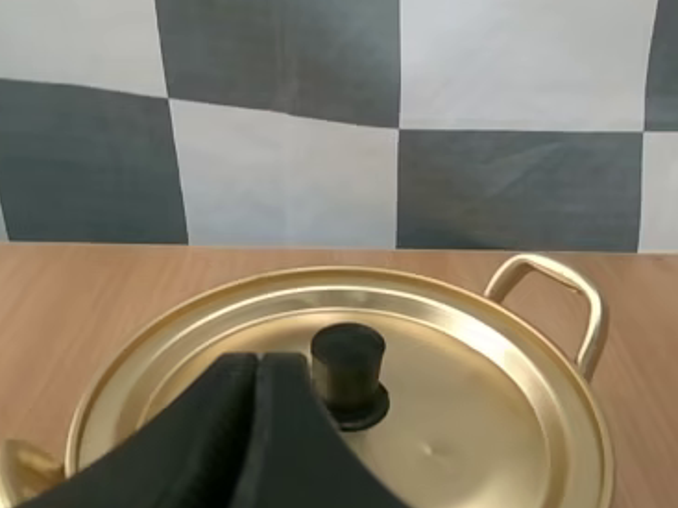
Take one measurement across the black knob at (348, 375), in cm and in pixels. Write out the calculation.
True span ≈ 3.3 cm
Opposite edges: (345, 323), (353, 432)
Apparent span = sqrt((353 - 345)^2 + (432 - 323)^2) = 109 px
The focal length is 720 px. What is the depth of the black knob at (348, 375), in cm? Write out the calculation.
Distance = focal length * true span / apparent span = 720 * 3.3 / 109 = 21.8 cm
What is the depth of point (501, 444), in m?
0.226
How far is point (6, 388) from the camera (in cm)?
34.7
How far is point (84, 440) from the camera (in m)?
0.220
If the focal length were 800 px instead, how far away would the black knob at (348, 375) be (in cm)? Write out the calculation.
Distance = focal length * true span / apparent span = 800 * 3.3 / 109 = 24.2 cm
